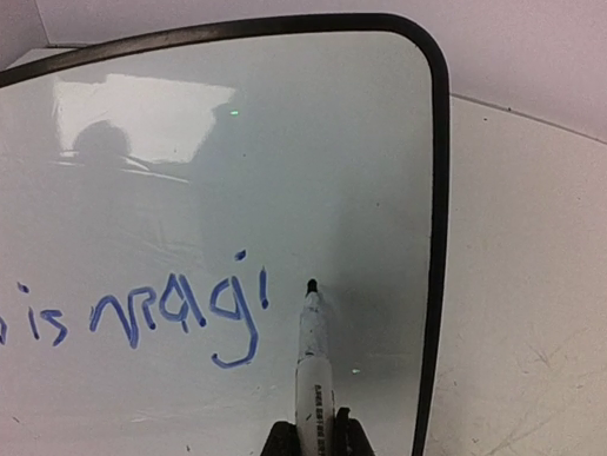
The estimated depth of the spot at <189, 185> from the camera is 12 cm.
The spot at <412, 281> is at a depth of 13 cm.
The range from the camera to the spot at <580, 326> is 25 cm.
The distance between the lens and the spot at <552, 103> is 42 cm.
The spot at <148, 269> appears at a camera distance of 13 cm.
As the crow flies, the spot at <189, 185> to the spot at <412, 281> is 8 cm.
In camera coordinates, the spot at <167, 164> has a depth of 11 cm.
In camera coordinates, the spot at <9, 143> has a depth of 11 cm.
